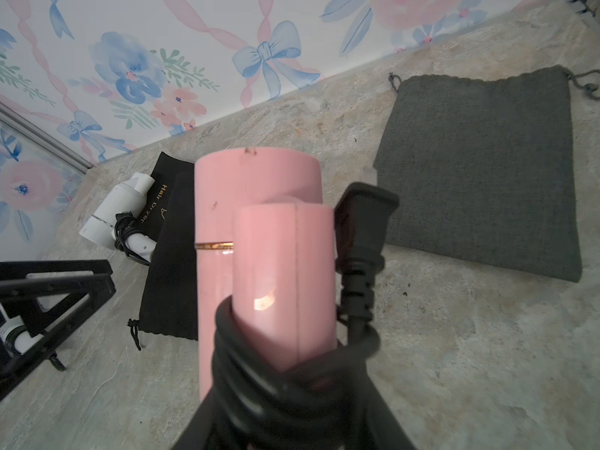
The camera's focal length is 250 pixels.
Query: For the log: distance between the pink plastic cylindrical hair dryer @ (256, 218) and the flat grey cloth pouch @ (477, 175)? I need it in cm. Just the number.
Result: 34.2
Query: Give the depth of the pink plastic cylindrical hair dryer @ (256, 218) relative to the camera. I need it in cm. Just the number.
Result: 7.0
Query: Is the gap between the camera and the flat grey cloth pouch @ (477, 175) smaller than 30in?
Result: Yep
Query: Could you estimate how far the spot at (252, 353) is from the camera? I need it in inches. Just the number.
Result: 2.5
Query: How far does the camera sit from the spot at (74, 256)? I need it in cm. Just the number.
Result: 62.1
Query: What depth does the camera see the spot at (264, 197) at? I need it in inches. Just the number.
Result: 3.4
